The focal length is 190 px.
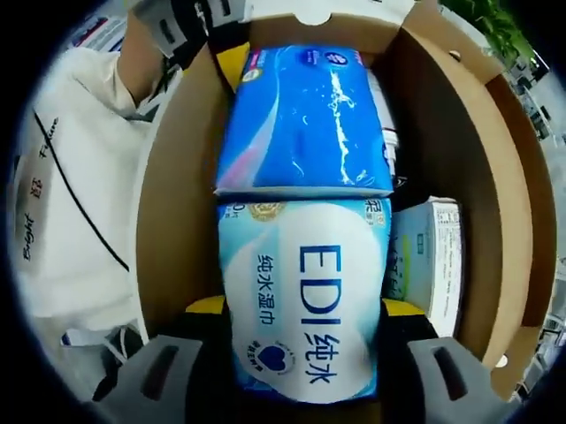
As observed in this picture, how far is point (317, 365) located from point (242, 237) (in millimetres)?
79

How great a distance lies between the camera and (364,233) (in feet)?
0.29

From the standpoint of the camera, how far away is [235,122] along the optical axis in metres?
0.10

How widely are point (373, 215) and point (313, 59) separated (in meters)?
0.12

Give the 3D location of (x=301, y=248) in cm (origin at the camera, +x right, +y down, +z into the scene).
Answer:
(0.1, 1.6, 8.8)

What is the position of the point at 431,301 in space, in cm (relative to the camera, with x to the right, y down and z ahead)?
(7.2, 4.6, 7.4)

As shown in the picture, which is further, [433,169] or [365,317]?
[433,169]

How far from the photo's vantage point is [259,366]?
0.08 m

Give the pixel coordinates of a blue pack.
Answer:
(305, 119)

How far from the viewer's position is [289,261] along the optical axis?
0.09 m

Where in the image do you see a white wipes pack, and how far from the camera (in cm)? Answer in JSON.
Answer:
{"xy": [305, 300], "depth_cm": 8.2}

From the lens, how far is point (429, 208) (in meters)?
0.09

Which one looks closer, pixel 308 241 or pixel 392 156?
pixel 308 241

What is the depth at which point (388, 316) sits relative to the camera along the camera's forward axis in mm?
77

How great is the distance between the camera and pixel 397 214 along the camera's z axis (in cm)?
11.6

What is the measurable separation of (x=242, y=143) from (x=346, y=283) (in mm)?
91

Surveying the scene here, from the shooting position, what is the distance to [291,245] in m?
0.09

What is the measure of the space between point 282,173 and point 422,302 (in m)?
0.11

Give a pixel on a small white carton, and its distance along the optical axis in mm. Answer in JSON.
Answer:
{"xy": [433, 256], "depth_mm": 78}
